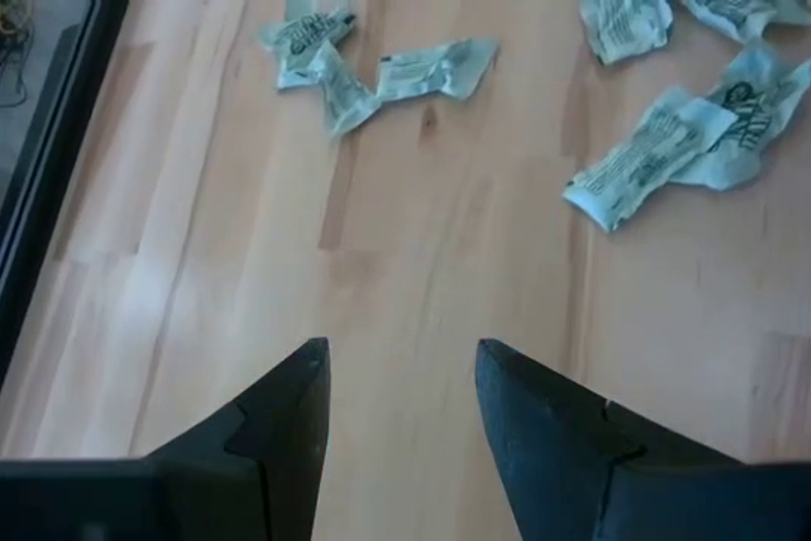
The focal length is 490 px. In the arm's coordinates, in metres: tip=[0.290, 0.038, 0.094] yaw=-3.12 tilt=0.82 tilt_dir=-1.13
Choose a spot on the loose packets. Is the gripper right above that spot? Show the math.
Loose packets: at (670, 136)
Where the gripper would land: (483, 406)
Offset right in the image ≈ 0.080 m
Offset up in the image ≈ 0.089 m
Image right, in the arm's axes = (cos(yaw), sin(yaw)) = (cos(-3.12), sin(-3.12)) = (-1.000, -0.022)
Image up, in the arm's axes = (-sin(yaw), cos(yaw)) = (0.022, -1.000)
Move = offset right × image right + offset up × image up = 0.080 × (-1.000, -0.022) + 0.089 × (0.022, -1.000) = (-0.078, -0.091) m
New position = tip + move = (0.290, 0.038) + (-0.078, -0.091) = (0.212, -0.053) m
Length of the move = √((-0.078)² + (-0.091)²) = 0.120 m
Lined up (within 0.02 m)? 0.120 ≥ 0.02, so no
